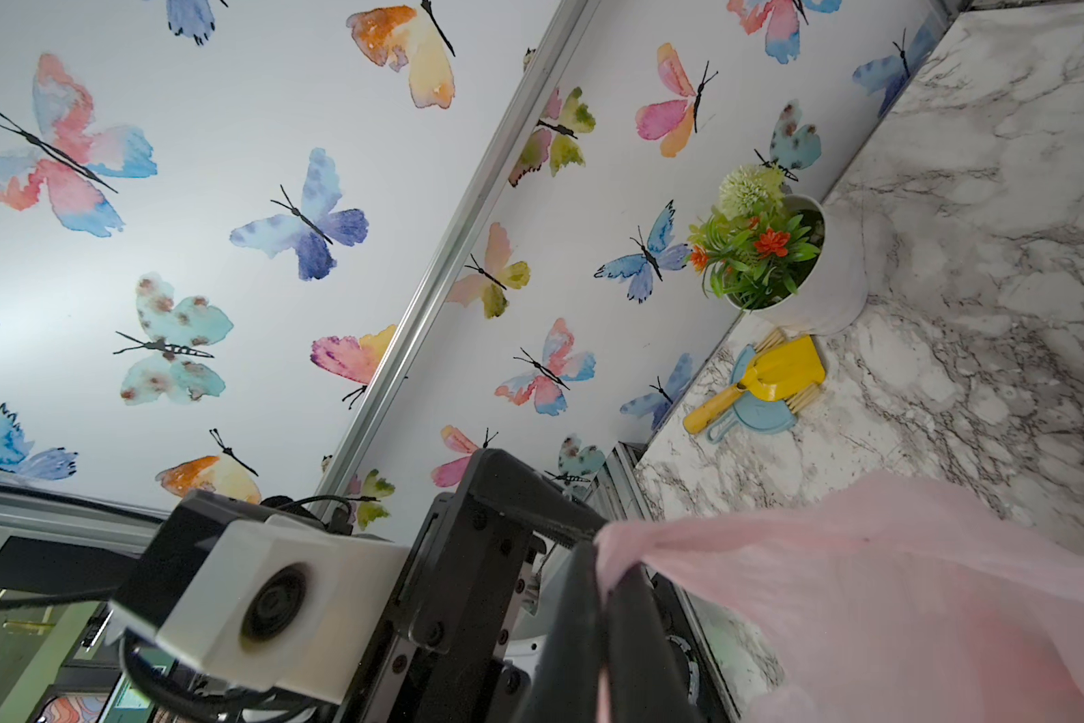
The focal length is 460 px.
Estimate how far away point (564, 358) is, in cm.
67.7
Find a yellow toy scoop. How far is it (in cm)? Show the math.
Position in the image: (784, 369)
Edge pixels: (699, 406), (819, 357)
Apparent size = sqrt((819 - 699)^2 + (406 - 357)^2) = 130 px
Real size ≈ 15.8 cm
Depth = focal length * real size / apparent size = 460 * 15.8 / 130 = 55.9 cm
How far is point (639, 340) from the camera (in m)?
0.70
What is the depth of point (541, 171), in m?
0.56
